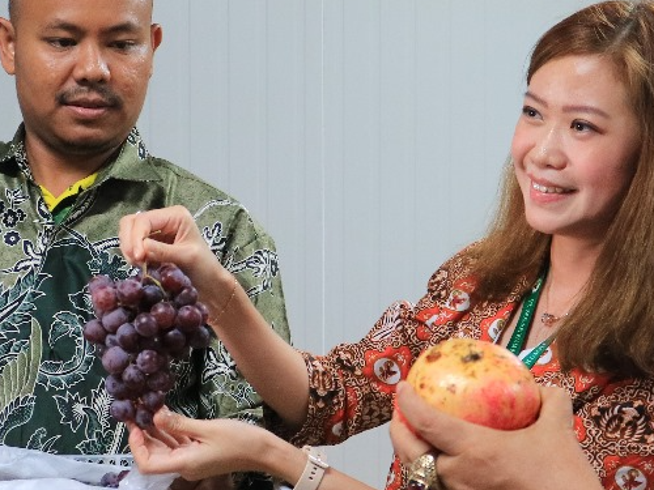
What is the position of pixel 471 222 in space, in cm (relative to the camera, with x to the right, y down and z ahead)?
(45, -7, 428)

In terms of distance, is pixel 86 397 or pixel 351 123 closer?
pixel 86 397

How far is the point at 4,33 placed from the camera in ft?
7.10

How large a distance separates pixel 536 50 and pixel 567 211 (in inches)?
10.4

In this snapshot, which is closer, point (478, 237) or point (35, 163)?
point (35, 163)

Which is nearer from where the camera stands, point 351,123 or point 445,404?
point 445,404

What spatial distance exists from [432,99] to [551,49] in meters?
2.22

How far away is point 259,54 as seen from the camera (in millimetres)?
4016

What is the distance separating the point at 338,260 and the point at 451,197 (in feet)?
1.37

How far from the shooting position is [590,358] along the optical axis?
1823 mm

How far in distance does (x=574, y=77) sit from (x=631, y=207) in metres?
0.20

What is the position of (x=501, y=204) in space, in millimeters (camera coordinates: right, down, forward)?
(275, -64, 2177)

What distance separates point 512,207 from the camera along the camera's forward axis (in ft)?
6.96

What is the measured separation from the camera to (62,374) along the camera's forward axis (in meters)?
1.96

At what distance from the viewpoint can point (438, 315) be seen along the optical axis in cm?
207

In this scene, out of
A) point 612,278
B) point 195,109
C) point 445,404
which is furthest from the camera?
point 195,109

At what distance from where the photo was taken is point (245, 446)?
174cm

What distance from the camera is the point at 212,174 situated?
3.98 meters

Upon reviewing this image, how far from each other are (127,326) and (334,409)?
0.50m

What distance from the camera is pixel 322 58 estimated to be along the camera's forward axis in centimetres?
408

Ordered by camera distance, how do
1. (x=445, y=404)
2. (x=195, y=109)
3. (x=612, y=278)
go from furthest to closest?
(x=195, y=109)
(x=612, y=278)
(x=445, y=404)

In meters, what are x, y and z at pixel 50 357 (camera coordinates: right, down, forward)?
(-0.39, 0.16, 1.96)

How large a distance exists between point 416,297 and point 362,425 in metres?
2.11
